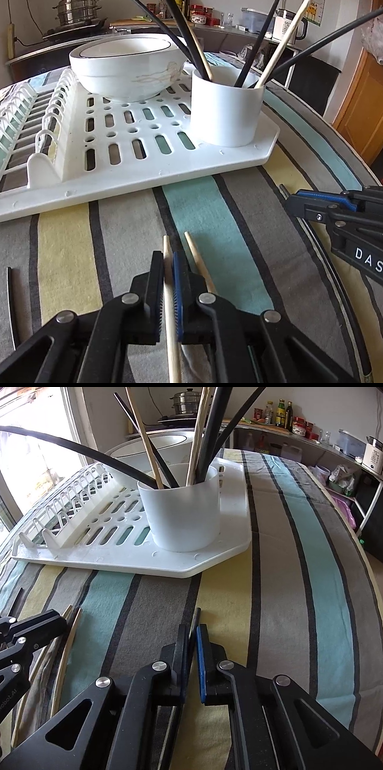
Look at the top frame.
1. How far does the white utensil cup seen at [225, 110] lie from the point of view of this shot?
That's 16 centimetres.
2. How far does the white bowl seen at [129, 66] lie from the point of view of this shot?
That's 18 centimetres.
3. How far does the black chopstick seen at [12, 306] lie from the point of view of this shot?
That's 9 centimetres.
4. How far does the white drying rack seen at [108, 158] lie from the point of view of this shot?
That's 17 centimetres.
